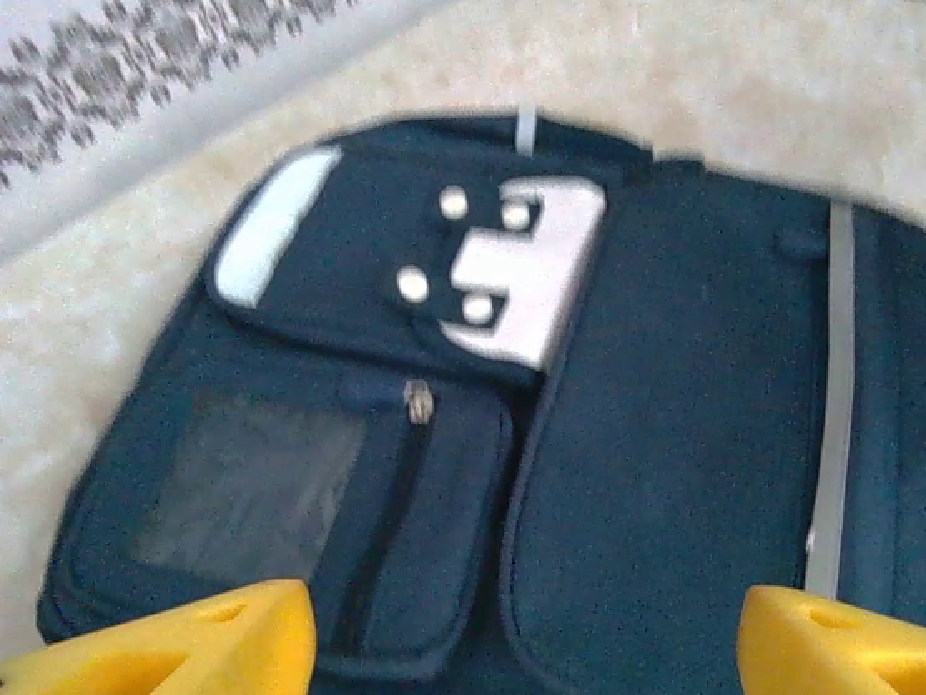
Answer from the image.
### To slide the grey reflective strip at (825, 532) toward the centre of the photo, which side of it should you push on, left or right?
right

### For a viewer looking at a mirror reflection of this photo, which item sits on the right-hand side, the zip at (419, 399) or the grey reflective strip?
the zip

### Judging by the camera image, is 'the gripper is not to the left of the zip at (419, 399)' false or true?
true

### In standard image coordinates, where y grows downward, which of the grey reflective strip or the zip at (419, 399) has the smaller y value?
the zip

